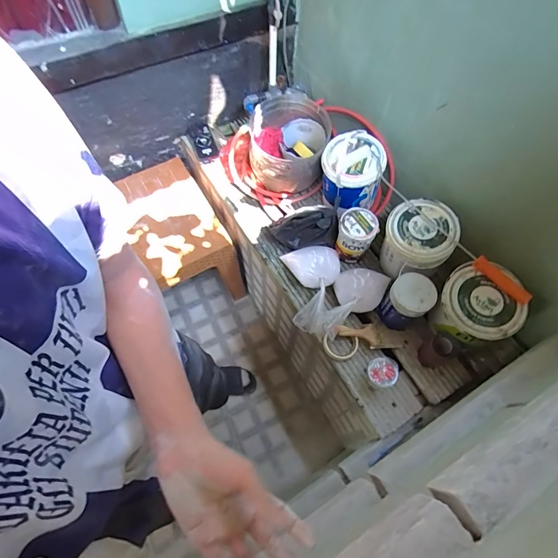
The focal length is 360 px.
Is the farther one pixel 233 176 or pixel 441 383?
pixel 233 176

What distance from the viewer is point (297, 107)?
110.6cm

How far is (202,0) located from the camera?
0.96 meters

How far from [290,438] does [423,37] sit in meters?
1.36

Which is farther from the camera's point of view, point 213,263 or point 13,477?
point 213,263

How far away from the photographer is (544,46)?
0.77 meters

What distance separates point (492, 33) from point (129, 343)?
37.65 inches

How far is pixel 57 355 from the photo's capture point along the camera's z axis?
30.7 cm

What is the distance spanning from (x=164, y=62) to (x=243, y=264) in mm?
712

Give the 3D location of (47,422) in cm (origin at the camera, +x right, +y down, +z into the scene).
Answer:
(-18.0, 11.2, 27.8)

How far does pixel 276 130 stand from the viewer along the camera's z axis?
42.76 inches

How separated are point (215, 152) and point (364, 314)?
753 mm

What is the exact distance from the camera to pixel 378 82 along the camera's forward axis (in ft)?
3.67

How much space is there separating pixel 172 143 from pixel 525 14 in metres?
1.07

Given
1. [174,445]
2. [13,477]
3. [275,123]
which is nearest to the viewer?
[13,477]

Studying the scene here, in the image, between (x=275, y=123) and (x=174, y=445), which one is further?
(x=275, y=123)

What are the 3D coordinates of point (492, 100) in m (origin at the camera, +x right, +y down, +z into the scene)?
(0.606, -0.506, 1.010)

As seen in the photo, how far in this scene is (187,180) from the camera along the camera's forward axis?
1317 mm

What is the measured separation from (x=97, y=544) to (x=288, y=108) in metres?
1.12

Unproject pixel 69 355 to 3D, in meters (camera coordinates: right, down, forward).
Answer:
(-0.190, 0.069, 0.324)

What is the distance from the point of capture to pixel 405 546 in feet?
1.16

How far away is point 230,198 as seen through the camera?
119.7 centimetres

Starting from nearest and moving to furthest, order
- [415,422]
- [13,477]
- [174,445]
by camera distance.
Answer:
[13,477]
[174,445]
[415,422]
